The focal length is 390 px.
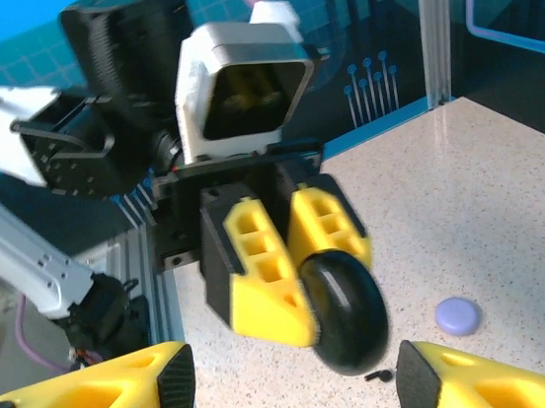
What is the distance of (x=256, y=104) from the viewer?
6.33 inches

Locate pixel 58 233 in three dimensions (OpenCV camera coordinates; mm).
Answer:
(-435, 60, 801)

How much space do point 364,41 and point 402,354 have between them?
0.812m

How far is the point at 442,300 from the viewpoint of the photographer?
0.490m

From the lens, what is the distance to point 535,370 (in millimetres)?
394

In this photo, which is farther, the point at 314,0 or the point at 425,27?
the point at 425,27

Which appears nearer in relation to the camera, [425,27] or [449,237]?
[449,237]

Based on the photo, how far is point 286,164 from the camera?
0.194 meters

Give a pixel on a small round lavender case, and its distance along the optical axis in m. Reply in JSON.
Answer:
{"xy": [457, 315], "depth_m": 0.448}

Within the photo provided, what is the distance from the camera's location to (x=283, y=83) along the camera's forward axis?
0.512 feet

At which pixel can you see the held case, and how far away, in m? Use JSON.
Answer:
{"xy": [348, 312], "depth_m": 0.131}

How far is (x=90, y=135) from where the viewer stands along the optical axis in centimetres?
25.9

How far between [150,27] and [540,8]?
64.7cm

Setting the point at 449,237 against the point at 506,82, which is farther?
the point at 506,82

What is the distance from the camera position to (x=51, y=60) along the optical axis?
0.649 meters

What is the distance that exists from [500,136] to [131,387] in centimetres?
78.9

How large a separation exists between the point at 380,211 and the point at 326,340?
538 mm

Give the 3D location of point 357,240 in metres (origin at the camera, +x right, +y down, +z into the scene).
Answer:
(0.039, 0.017, 0.173)

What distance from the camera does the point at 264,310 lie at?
0.149 meters
